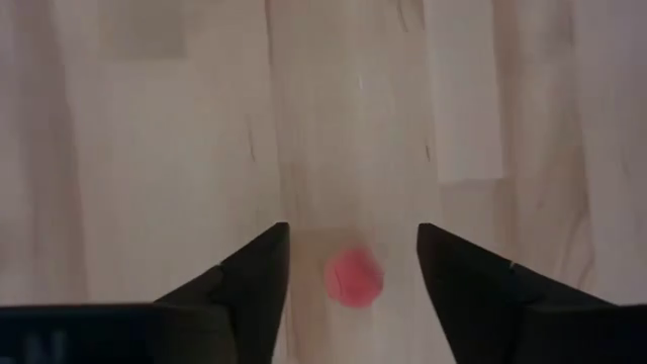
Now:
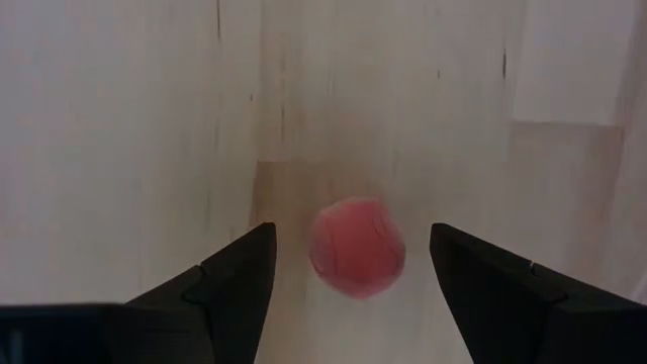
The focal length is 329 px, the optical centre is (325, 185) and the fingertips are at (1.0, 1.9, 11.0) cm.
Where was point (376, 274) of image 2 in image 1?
[366, 289]
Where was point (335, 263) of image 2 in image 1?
[340, 289]
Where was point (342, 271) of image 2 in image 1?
[345, 292]
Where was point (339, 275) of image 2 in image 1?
[343, 295]
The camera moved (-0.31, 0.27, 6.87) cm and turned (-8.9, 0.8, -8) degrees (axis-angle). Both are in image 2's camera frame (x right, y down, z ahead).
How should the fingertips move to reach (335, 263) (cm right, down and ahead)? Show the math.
In image 1: (340, 289)
Lens distortion: small
Without the rotation = (340, 289) rotated by (8.9, -0.8, 8) degrees = (324, 236)
Disparity in y = 236 − 263 = -27 px
Pixels from centre = 236 − 185 = 51 px
Depth = (focal length × move down − pixels from centre × move ahead) / disparity = (329 × 0.27 − 51 × 6.87) / (-27) = (88.83 − 350.37) / (-27) = -261.54 / (-27) = 9.7 cm
Right of the camera = (x − centre x) × depth / focal length = (335 − 325) × 9.7 / 329 = 0.3 cm
Down from the camera = (y − centre y) × depth / focal length = (263 − 185) × 9.7 / 329 = 2.3 cm
From the fingertips = (right, down, depth) − fingertips = (0.3, 2.3, 9.7) − (1.0, 1.9, 11.0) = (-0.7, 0.4, -1.3) cm
Would the fingertips close on that exact spot? yes
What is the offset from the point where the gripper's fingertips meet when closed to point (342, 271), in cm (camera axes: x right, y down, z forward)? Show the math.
In image 1: (345, 292)
Lens distortion: small
Without the rotation = (345, 292) rotated by (8.9, -0.8, 8) degrees = (329, 239)
Disparity in y = 239 − 271 = -32 px
Pixels from centre = 239 − 185 = 54 px
Depth = (focal length × move down − pixels from centre × move ahead) / disparity = (329 × 0.27 − 54 × 6.87) / (-32) = (88.83 − 370.98) / (-32) = -282.15 / (-32) = 8.8 cm
Right of the camera = (x − centre x) × depth / focal length = (342 − 325) × 8.8 / 329 = 0.5 cm
Down from the camera = (y − centre y) × depth / focal length = (271 − 185) × 8.8 / 329 = 2.3 cm
From the fingertips = (right, down, depth) − fingertips = (0.5, 2.3, 8.8) − (1.0, 1.9, 11.0) = (-0.5, 0.4, -2.2) cm
Would the fingertips close on that exact spot? yes
